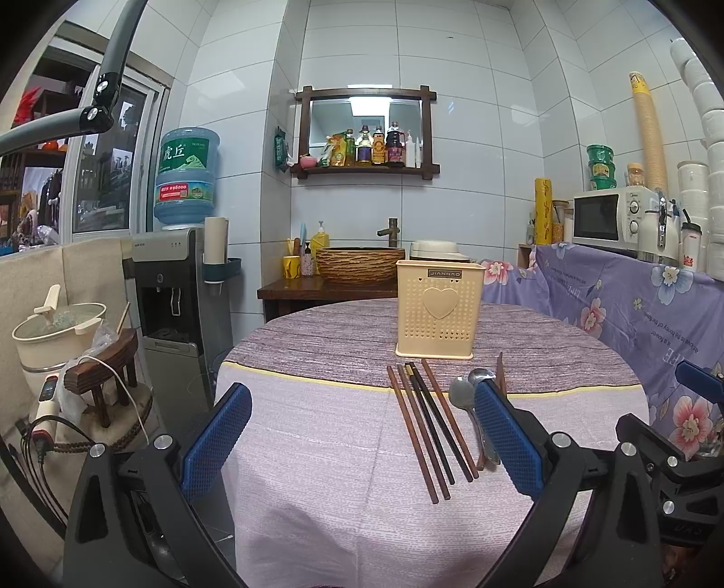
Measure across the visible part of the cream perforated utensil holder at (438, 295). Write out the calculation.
Physical size ≈ 13.0 cm
Opposite edges: (398, 307), (478, 311)
Apparent size = sqrt((478 - 398)^2 + (311 - 307)^2) = 80 px
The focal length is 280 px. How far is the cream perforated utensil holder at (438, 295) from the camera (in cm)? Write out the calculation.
Distance = focal length * physical size / apparent size = 280 * 13.0 / 80 = 45.5 cm
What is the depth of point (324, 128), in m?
1.310
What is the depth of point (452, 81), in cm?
118.1
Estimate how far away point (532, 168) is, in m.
1.282
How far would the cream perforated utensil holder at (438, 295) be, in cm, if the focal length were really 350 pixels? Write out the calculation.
Distance = focal length * physical size / apparent size = 350 * 13.0 / 80 = 56.9 cm
